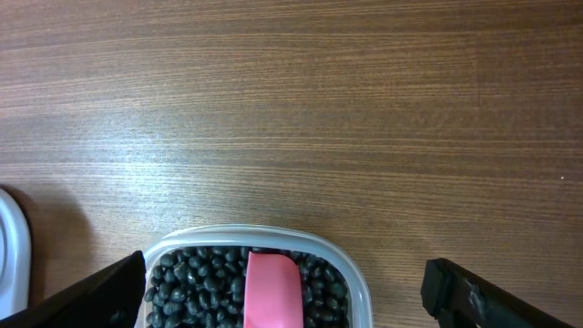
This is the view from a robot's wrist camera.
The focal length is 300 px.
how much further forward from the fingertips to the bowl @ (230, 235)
Roughly 8.2 cm.

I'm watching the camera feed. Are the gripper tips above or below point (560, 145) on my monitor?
In the photo, the gripper tips are below point (560, 145).

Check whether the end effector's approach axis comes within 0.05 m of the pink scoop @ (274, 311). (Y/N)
N

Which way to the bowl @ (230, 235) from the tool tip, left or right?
Confirmed: left.

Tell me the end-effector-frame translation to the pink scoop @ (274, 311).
The gripper should go 0.8 cm to the left, 8.2 cm down and 5.1 cm forward.

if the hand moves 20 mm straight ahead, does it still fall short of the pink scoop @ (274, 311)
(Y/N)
Y

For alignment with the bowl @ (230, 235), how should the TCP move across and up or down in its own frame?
The sideways and vertical offset from the gripper's axis to the bowl @ (230, 235) is 3.8 cm to the left and 5.1 cm down.

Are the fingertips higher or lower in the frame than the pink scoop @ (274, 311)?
The fingertips are higher in the frame.

